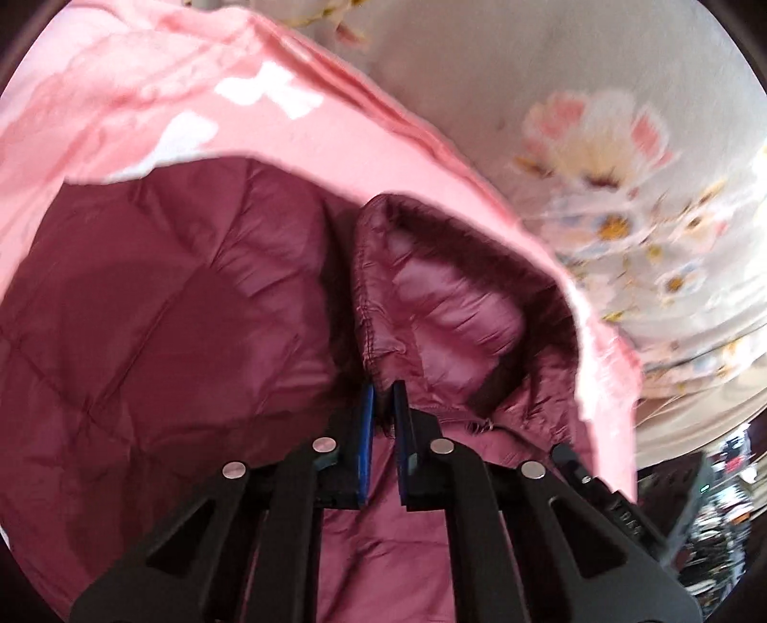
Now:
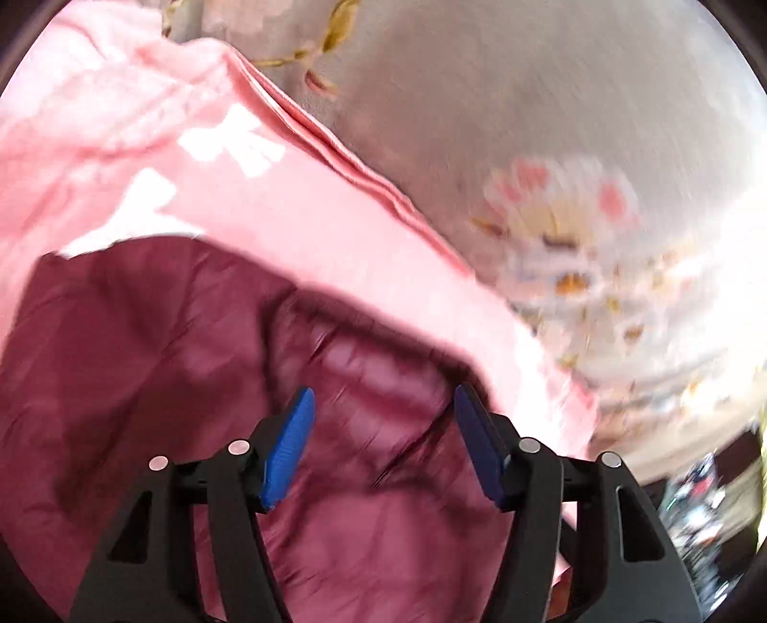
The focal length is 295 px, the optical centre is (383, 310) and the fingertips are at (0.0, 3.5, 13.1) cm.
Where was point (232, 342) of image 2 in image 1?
[291, 253]
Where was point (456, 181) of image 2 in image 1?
[496, 121]
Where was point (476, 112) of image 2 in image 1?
[507, 50]
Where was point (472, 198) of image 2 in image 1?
[513, 137]
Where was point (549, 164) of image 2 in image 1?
[583, 97]
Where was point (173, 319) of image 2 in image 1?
[223, 231]
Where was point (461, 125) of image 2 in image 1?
[495, 63]
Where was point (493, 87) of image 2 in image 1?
[521, 26]
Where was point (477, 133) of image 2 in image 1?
[511, 71]
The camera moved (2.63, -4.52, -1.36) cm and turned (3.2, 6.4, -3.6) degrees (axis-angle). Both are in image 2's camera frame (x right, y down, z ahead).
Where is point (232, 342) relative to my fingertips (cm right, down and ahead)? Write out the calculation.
In image 1: (291, 253)
Lens distortion: too large to triangulate
Depth by eye ~ 16.9 cm
Right of the camera ~ -9.6 cm
Down from the camera ~ 2.0 cm
Offset = (right, down, depth) - fingertips = (-9.6, 2.0, 16.9) - (0.0, 3.5, 13.1) = (-9.6, -1.5, 3.8) cm
Between the fingers? no
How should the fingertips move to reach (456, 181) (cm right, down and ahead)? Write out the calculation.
In image 1: (496, 121)
Lens distortion: too large to triangulate
Depth by eye ~ 30.0 cm
Right of the camera ~ 8.2 cm
Down from the camera ~ -14.4 cm
Offset = (right, down, depth) - fingertips = (8.2, -14.4, 30.0) - (0.0, 3.5, 13.1) = (8.2, -17.9, 16.9) cm
Between the fingers? no
